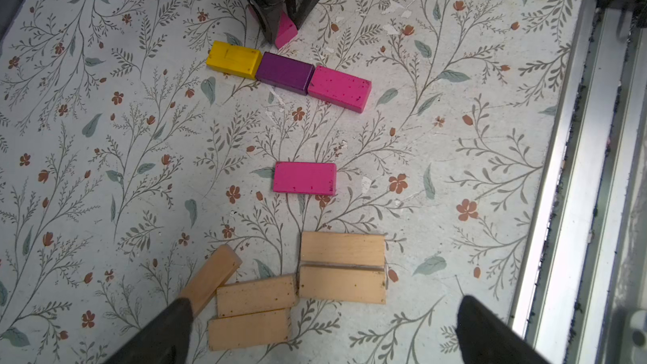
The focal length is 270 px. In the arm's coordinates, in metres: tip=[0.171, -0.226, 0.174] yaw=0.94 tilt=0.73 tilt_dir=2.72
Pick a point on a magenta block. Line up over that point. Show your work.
Magenta block: at (299, 177)
Where the gripper would land: (354, 262)
Gap right in the image ≈ -0.049 m
Gap up in the image ≈ 0.072 m
Image right, in the arm's axes = (cos(yaw), sin(yaw)) = (cos(0.94), sin(0.94)) = (0.590, 0.808)
Image up, in the arm's axes = (-sin(yaw), cos(yaw)) = (-0.808, 0.590)
Move = gap right × image right + gap up × image up = -0.049 × (0.590, 0.808) + 0.072 × (-0.808, 0.590) = (-0.087, 0.003) m
Target = tip + move = (0.171, -0.226) + (-0.087, 0.003) = (0.084, -0.223) m
Length of the move = √((-0.087)² + 0.003²) = 0.087 m
Lined up before moving (within 0.02 m)? 0.087 ≥ 0.02, so no
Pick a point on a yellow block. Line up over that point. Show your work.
Yellow block: at (230, 59)
Where the gripper would land: (354, 262)
Gap right in the image ≈ -0.129 m
Gap up in the image ≈ 0.199 m
Image right, in the arm's axes = (cos(yaw), sin(yaw)) = (cos(0.94), sin(0.94)) = (0.590, 0.808)
Image up, in the arm's axes = (-sin(yaw), cos(yaw)) = (-0.808, 0.590)
Move = gap right × image right + gap up × image up = -0.129 × (0.590, 0.808) + 0.199 × (-0.808, 0.590) = (-0.237, 0.013) m
Target = tip + move = (0.171, -0.226) + (-0.237, 0.013) = (-0.066, -0.213) m
Length of the move = √((-0.237)² + 0.013²) = 0.237 m
Lined up before moving (within 0.02 m)? 0.237 ≥ 0.02, so no
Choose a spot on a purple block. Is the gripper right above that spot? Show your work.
Purple block: at (283, 72)
Where the gripper would land: (354, 262)
Gap right in the image ≈ -0.068 m
Gap up in the image ≈ 0.177 m
Image right, in the arm's axes = (cos(yaw), sin(yaw)) = (cos(0.94), sin(0.94)) = (0.590, 0.808)
Image up, in the arm's axes = (-sin(yaw), cos(yaw)) = (-0.808, 0.590)
Move = gap right × image right + gap up × image up = -0.068 × (0.590, 0.808) + 0.177 × (-0.808, 0.590) = (-0.183, 0.049) m
Target = tip + move = (0.171, -0.226) + (-0.183, 0.049) = (-0.012, -0.177) m
Length of the move = √((-0.183)² + 0.049²) = 0.189 m
Lined up (within 0.02 m)? 0.189 ≥ 0.02, so no
